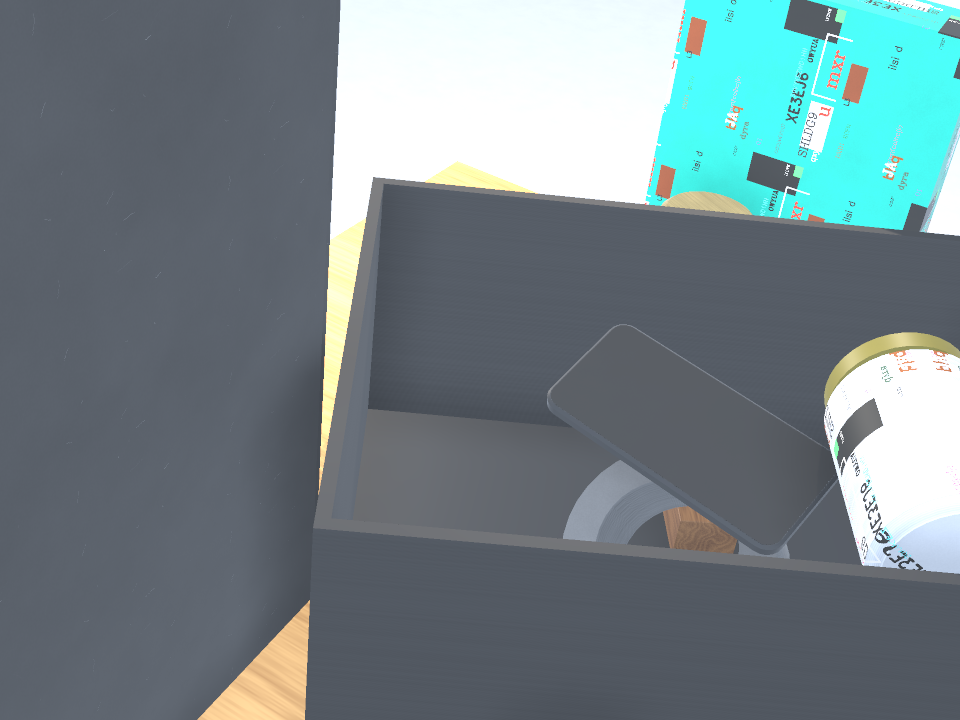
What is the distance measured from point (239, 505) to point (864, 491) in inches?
11.32

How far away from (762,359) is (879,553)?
0.900 feet

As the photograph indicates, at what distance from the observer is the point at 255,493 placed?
0.640m

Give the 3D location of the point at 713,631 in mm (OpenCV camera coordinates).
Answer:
(100, 116, 579)

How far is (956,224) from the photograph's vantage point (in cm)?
319.0

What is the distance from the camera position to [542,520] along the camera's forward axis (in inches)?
32.01

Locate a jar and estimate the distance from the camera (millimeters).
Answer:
[899, 449], 608 millimeters

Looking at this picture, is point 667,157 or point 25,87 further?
point 667,157

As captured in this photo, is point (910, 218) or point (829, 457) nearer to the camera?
point (829, 457)

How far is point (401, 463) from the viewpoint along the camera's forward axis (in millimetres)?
842

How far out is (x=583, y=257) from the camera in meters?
0.813

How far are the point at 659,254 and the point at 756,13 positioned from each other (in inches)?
7.15

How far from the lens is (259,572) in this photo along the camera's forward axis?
2.215 feet

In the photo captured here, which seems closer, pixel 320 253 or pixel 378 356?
pixel 320 253

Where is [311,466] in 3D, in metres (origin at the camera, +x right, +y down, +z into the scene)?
(-0.085, 0.054, 0.684)

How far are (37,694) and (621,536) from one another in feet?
1.088

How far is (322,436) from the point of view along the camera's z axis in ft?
2.822

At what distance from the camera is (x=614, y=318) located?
83.8cm
